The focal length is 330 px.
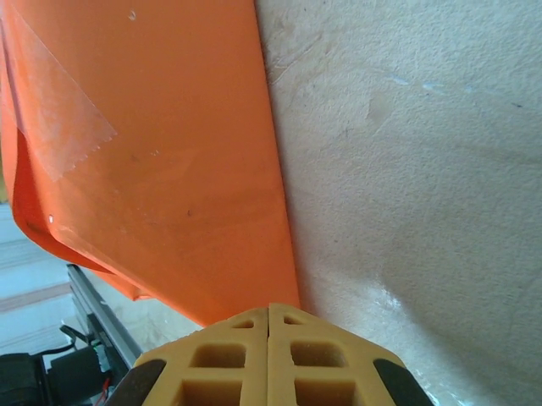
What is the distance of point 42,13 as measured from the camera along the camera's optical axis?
7.3cm

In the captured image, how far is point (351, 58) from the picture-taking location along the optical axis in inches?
3.66

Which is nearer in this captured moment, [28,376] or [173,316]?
[173,316]

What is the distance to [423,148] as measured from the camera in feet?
0.267

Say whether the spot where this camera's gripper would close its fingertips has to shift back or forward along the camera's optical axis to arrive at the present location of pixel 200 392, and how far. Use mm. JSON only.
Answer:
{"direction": "back", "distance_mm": 33}

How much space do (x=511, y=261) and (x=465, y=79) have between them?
1.60 inches

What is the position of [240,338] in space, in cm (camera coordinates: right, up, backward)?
(-0.6, -3.0, -7.2)

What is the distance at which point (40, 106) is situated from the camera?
7.4 centimetres

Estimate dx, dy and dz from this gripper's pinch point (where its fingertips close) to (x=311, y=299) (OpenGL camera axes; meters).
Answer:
(0.015, -0.002, -0.028)

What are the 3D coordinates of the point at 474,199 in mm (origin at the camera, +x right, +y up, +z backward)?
(46, 0, -75)

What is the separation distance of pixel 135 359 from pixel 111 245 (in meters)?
0.326

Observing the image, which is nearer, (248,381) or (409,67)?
(248,381)

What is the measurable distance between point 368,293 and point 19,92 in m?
0.106

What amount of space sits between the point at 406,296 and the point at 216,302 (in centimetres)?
5.4

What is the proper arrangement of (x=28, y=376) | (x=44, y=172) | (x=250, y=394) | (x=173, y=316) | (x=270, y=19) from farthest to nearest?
1. (x=28, y=376)
2. (x=173, y=316)
3. (x=270, y=19)
4. (x=44, y=172)
5. (x=250, y=394)

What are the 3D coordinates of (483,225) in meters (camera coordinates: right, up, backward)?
(0.048, -0.005, -0.074)

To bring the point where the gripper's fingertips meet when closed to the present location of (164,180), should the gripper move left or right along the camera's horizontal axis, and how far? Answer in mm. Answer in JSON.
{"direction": "left", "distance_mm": 28}

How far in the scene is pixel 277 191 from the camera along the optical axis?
0.379 ft

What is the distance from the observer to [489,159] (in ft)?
0.233

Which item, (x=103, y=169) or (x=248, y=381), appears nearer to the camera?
(x=248, y=381)

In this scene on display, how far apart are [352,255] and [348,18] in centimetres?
6.9

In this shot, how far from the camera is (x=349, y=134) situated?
98 millimetres

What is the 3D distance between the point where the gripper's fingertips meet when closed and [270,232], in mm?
29

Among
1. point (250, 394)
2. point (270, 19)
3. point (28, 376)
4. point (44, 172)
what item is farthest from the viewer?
point (28, 376)

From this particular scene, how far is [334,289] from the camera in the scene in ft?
0.368

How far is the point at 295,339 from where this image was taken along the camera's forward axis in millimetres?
72

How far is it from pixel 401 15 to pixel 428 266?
6.3 centimetres
